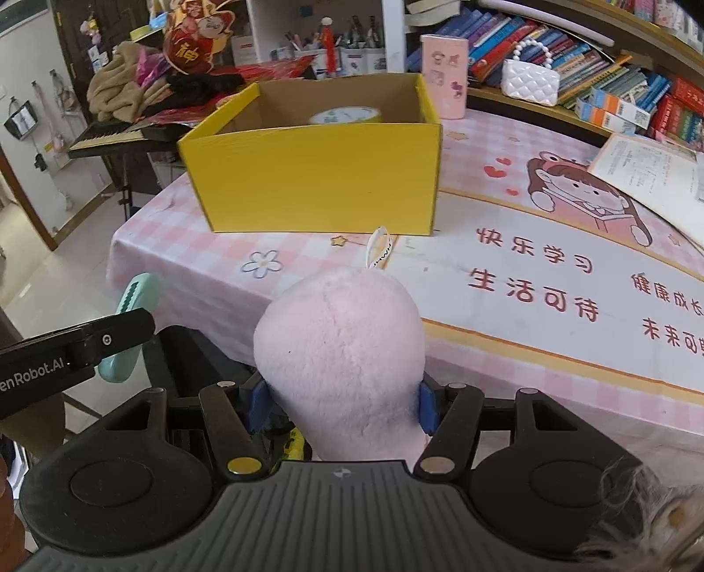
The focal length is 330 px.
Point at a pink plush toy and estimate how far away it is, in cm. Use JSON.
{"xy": [341, 344], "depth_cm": 10.5}
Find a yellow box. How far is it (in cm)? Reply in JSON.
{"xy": [265, 171], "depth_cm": 28.0}
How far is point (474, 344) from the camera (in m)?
0.235
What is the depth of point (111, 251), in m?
0.392
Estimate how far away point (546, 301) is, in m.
0.253
